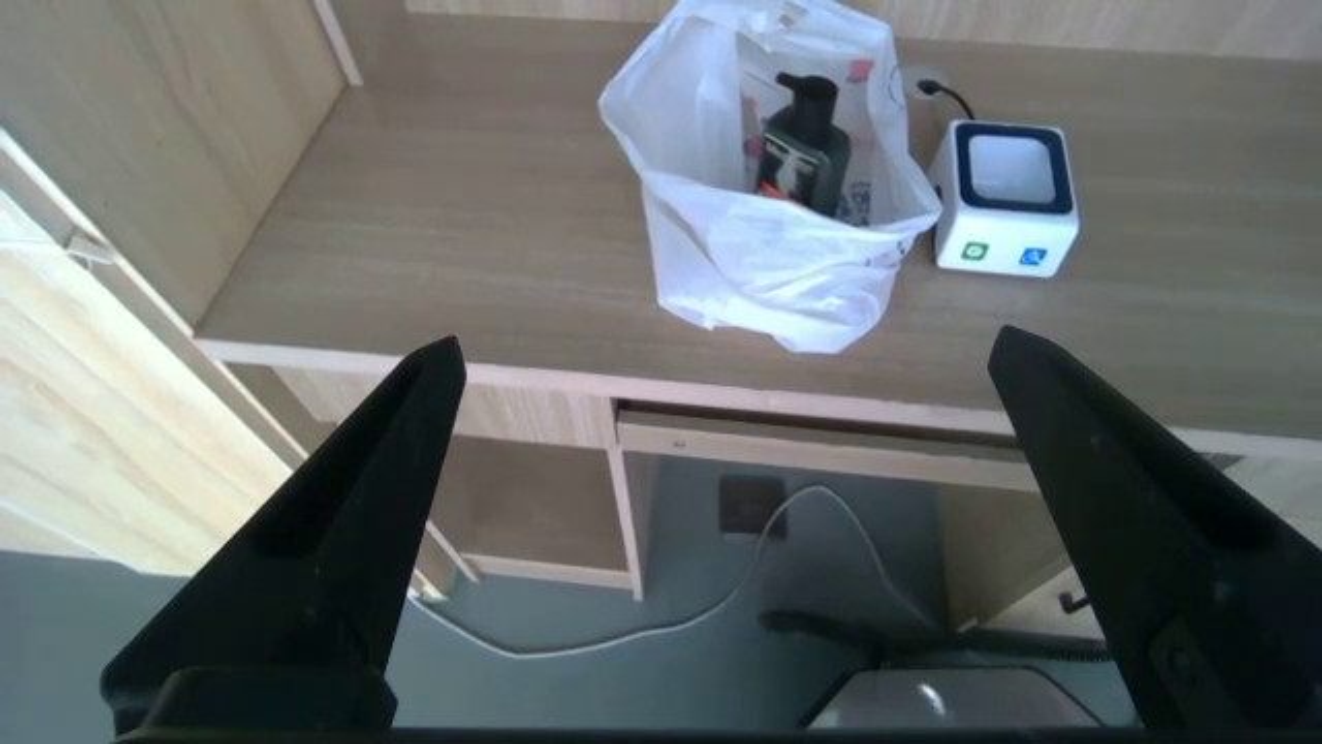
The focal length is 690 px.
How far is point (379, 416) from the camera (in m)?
0.10
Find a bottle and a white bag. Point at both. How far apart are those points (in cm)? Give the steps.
Bottle: pixel (806, 145), depth ≈ 48.0 cm
White bag: pixel (773, 269), depth ≈ 45.1 cm
Difference in the image plane ≈ 9.7 cm
Depth difference = 48.0 − 45.1 = 2.9 cm
Straight-line distance = √(difference in the image plane² + depth difference²) = √(9.7² + 2.9²) = 10.1 cm
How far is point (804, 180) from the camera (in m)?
0.50
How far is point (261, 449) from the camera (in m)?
0.64
